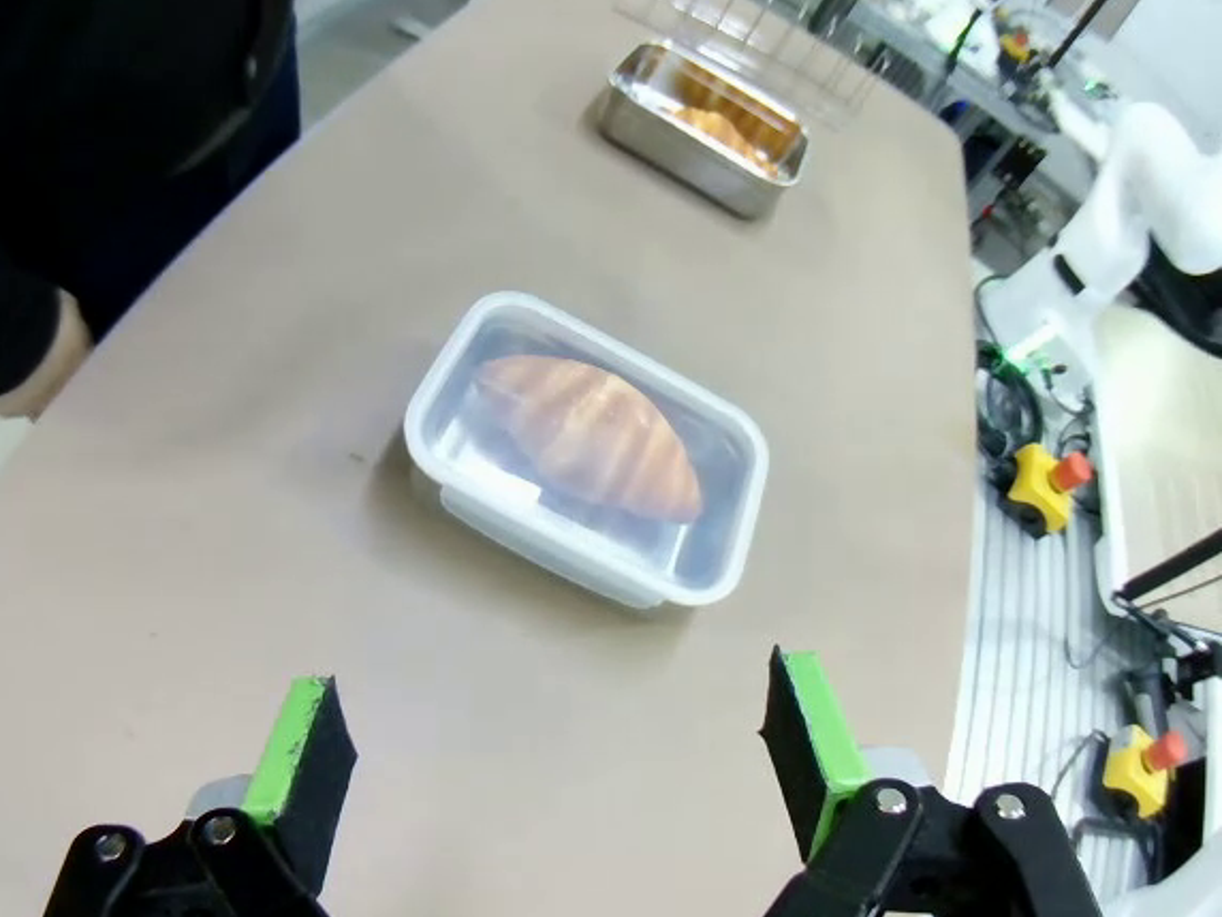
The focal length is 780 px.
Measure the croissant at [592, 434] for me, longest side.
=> 13.9 centimetres
